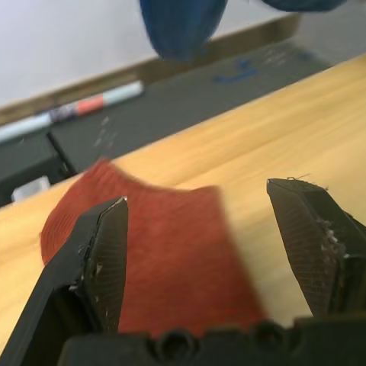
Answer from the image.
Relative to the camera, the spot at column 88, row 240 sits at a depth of 7.3 cm.
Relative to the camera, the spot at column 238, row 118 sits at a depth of 23.4 cm.
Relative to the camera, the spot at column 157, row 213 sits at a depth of 19.2 cm.
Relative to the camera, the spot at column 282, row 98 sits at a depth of 24.6 cm.
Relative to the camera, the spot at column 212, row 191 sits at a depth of 19.8 cm.
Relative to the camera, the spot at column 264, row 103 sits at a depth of 24.2 cm.
